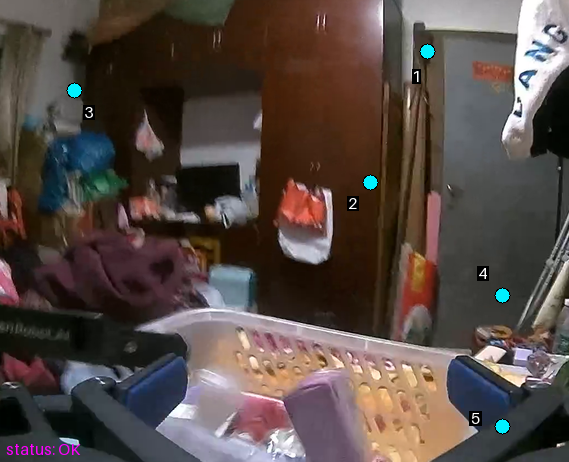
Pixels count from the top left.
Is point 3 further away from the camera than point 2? yes
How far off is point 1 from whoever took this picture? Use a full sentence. Point 1 has a depth from the camera of 2.62 meters.
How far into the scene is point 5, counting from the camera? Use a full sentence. The camera is separated from point 5 by 0.07 meters.
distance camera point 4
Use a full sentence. The camera sees point 4 at a depth of 2.31 meters.
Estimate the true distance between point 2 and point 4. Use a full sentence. The distance from point 2 to point 4 is 1.11 meters.
